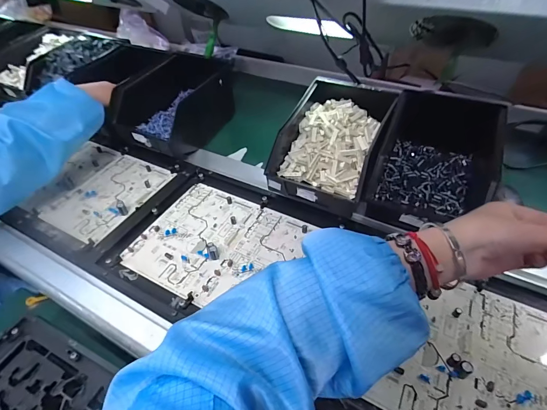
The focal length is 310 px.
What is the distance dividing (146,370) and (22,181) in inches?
17.89

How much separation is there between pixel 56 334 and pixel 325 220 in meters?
0.45

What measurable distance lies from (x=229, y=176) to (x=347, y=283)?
0.41 meters

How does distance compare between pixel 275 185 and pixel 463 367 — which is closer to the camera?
pixel 463 367

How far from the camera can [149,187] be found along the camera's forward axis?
59.2cm

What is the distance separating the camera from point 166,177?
0.61m

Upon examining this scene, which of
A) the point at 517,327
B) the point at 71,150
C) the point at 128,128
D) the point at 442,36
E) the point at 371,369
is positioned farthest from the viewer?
the point at 128,128

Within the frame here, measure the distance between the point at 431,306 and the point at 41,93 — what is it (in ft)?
2.36

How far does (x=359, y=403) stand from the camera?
332 mm

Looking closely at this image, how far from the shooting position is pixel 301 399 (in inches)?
8.74

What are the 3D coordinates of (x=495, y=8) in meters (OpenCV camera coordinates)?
(0.265, -0.235, 0.373)

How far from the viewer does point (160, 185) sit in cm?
59.5

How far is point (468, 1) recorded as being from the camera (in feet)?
1.24

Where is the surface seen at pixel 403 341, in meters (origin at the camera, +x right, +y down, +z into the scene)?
(0.099, 0.105, 0.238)

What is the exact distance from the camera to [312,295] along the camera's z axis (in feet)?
0.79

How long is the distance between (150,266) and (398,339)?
360 mm

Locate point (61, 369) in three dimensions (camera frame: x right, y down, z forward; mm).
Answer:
(-300, 234, 441)

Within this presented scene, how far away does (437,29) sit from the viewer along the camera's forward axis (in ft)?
1.55

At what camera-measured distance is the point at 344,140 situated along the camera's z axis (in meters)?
0.52

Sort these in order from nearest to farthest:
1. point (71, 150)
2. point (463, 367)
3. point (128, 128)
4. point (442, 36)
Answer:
point (463, 367), point (442, 36), point (71, 150), point (128, 128)

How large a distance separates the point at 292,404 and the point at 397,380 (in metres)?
0.18

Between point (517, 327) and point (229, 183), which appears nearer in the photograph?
point (517, 327)

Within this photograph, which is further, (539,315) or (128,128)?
(128,128)
